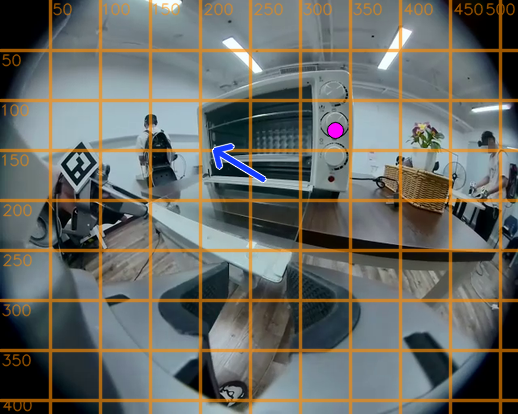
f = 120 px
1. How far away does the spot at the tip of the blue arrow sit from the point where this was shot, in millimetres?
380 millimeters
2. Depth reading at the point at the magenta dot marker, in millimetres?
177 millimeters
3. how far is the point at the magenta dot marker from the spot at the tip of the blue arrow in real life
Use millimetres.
354 millimeters
